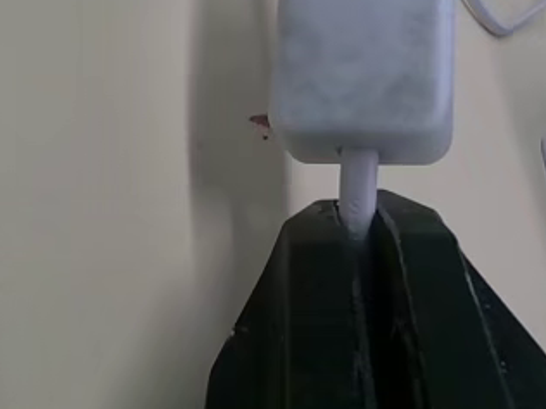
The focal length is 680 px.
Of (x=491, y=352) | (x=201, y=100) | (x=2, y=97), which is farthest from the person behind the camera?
(x=201, y=100)

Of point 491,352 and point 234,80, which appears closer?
point 491,352

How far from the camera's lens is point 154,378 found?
94 millimetres

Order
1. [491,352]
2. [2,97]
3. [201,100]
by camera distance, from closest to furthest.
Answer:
[491,352], [2,97], [201,100]

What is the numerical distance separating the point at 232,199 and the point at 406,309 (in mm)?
54

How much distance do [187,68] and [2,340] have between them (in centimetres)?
5.8

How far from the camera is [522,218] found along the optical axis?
0.22 m

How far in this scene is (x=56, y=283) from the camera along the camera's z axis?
0.286 feet

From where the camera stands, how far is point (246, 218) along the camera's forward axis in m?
0.12

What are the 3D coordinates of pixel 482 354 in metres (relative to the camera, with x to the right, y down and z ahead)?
(0.019, 0.014, 0.063)

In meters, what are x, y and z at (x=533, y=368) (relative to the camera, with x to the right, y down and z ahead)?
(0.025, 0.016, 0.065)

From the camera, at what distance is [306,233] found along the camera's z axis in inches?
3.21

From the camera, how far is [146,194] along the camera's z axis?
0.339 feet

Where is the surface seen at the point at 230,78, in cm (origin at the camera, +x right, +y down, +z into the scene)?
(-0.8, -2.4, 12.8)

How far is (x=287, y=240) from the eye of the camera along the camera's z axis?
81 millimetres

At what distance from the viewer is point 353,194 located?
0.291 ft

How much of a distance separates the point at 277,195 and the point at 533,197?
0.454ft

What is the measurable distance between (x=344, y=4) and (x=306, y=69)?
10 mm

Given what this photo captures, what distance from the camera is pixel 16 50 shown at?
0.09 metres

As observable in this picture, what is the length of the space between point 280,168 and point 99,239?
0.04m

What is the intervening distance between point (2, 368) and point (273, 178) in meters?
0.06

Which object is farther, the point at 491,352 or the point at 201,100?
the point at 201,100

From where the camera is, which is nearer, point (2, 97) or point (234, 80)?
point (2, 97)
